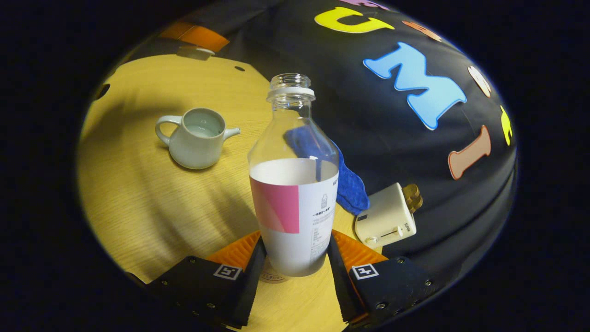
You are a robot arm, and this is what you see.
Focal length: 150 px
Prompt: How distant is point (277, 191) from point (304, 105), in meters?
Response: Approx. 0.057 meters

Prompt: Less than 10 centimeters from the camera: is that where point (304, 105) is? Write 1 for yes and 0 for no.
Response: 1

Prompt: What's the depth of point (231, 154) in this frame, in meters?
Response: Approx. 0.245 meters

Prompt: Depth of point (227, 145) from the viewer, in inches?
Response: Approx. 9.9 inches

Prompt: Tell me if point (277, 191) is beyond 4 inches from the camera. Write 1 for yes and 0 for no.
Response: 0

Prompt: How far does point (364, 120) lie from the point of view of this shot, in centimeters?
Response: Approx. 40.6 centimeters

